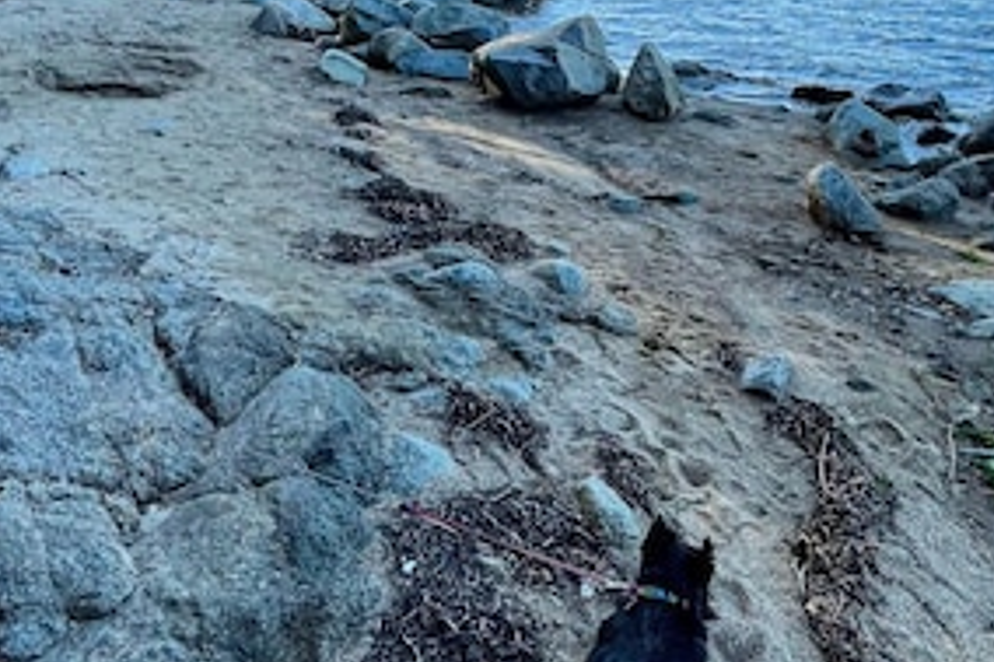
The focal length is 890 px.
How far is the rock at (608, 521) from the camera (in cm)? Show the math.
Opposite edges: (579, 482), (638, 554)
Physical size ≈ 28.2 cm
Size in the image = √((638 - 579)² + (554 - 482)²) = 93 px
Depth = focal length × physical size / size in the image = 890 × 28.2 / 93 = 269.9 cm
